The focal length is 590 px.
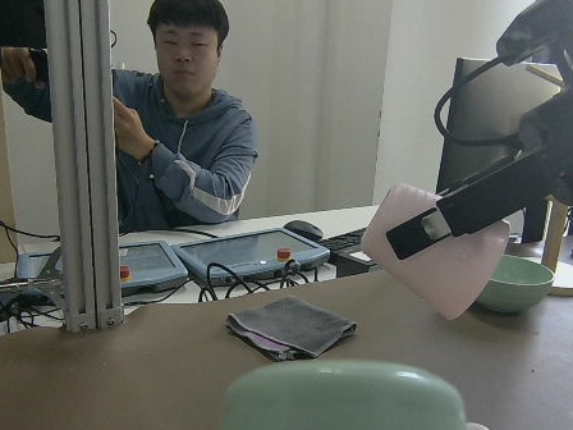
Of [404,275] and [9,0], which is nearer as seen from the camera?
[404,275]

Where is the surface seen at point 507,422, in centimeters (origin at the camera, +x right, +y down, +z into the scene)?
(21.8, 20.5, 57.4)

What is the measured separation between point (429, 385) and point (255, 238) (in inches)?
49.57

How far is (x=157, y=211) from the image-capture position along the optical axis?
149.9 cm

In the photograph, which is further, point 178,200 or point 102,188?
point 178,200

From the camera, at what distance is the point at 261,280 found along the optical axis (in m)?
1.18

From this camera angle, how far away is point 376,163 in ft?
8.44

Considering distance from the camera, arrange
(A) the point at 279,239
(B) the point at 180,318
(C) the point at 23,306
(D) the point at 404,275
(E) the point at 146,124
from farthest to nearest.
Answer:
(E) the point at 146,124, (A) the point at 279,239, (C) the point at 23,306, (B) the point at 180,318, (D) the point at 404,275

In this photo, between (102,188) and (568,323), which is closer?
(102,188)

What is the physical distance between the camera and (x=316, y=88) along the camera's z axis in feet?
9.05

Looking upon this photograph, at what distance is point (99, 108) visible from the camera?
664mm

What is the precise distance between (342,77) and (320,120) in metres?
0.23

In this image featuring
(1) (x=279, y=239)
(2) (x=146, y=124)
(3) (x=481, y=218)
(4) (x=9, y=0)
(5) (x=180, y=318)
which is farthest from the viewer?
(2) (x=146, y=124)

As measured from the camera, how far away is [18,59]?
46.71 inches

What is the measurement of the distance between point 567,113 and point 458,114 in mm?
653

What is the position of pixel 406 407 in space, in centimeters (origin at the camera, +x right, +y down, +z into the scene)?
(2.3, 3.7, 11.1)

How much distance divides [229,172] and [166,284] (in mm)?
463

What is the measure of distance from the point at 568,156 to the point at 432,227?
0.10 meters

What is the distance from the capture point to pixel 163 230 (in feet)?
4.86

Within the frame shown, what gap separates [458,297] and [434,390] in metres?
0.29

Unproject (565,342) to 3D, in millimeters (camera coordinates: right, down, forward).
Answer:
(362, 165, 758)

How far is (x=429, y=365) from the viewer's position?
68.0 cm

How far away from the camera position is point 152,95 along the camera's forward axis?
154.4 cm
